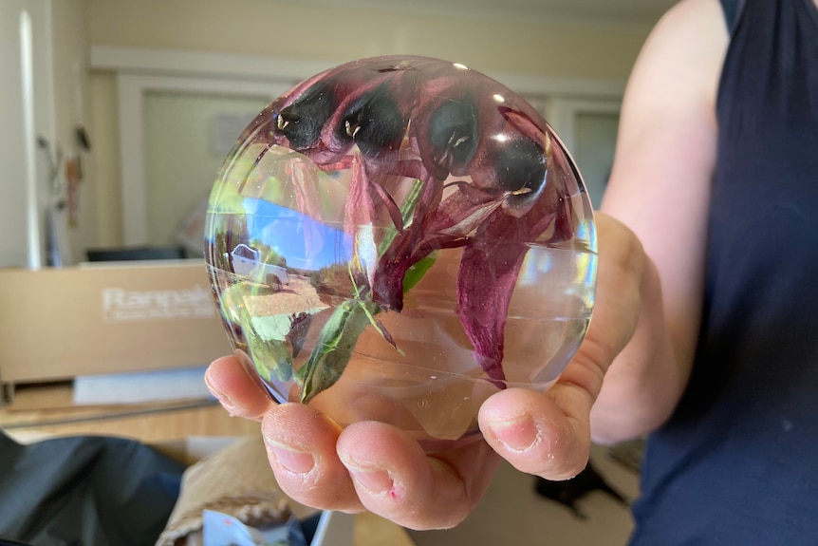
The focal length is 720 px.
Operator: Would you mind estimating how wide the resin paperweight sphere at (x=401, y=247) is (cm)? Round it. Spell it out.
Robot: ten centimetres
